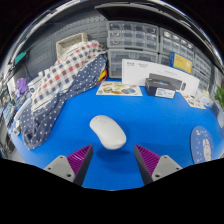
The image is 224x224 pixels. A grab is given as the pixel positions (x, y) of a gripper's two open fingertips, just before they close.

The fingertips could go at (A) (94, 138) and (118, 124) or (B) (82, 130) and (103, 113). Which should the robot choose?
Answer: A

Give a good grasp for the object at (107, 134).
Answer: [[94, 141], [116, 121]]

